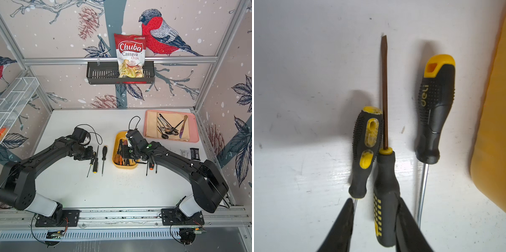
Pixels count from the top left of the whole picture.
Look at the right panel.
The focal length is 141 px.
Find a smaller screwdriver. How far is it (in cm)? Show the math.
Pixel: (364, 148)
Endpoints: (362, 198), (370, 106)
Size in pixels = sqrt((370 - 362)^2 + (198 - 106)^2) = 92 px
Real size: about 8.3 cm
Distance = focal length * real size / size in pixels = 141 * 8.3 / 92 = 12.7 cm
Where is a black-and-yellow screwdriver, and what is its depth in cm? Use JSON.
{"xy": [385, 178], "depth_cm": 13.4}
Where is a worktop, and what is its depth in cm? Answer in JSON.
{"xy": [260, 174], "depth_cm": 12.6}
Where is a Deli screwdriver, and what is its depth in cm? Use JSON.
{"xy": [434, 109], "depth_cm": 12.4}
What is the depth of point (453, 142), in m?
0.166
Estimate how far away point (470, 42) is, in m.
0.145
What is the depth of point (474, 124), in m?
0.168
